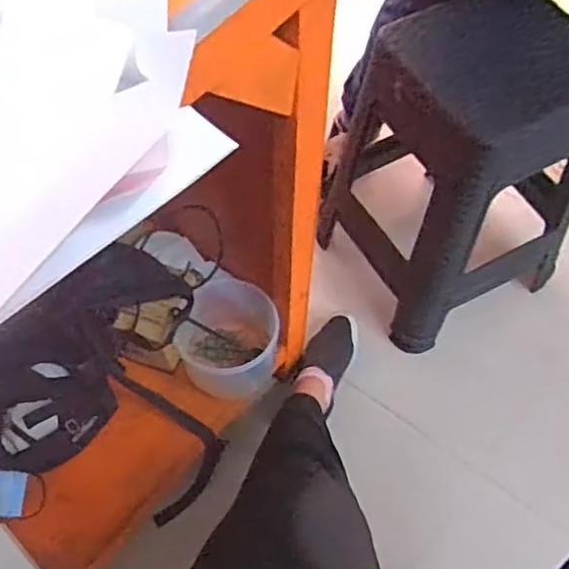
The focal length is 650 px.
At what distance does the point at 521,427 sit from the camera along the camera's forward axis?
123.2 cm

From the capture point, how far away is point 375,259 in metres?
1.303

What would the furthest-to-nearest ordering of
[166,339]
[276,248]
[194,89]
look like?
[166,339]
[276,248]
[194,89]

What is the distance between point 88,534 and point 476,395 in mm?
757

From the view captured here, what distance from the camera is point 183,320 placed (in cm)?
101.6

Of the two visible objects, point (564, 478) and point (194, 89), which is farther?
point (564, 478)

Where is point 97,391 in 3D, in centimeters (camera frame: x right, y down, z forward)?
(-31.8, 18.5, 105.8)

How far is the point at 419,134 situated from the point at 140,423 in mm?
661

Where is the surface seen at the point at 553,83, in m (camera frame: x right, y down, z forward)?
(0.453, -0.333, 1.201)

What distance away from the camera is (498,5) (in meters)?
1.168

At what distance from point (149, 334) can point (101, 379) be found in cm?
13.8

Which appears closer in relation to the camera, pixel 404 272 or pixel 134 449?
pixel 134 449

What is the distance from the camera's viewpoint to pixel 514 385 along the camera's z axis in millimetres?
1228

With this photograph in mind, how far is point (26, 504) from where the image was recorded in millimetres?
976

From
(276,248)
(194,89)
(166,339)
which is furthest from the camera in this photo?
(166,339)

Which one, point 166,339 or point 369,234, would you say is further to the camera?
point 369,234

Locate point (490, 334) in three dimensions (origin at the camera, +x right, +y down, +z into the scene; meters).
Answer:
(0.384, 0.103, 1.258)

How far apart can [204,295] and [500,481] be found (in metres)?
0.676

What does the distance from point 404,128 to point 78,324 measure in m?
0.633

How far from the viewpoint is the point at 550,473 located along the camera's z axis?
3.999 feet

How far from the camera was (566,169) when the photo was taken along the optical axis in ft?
4.155

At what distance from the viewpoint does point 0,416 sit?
98.8cm

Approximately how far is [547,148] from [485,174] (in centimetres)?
28.7
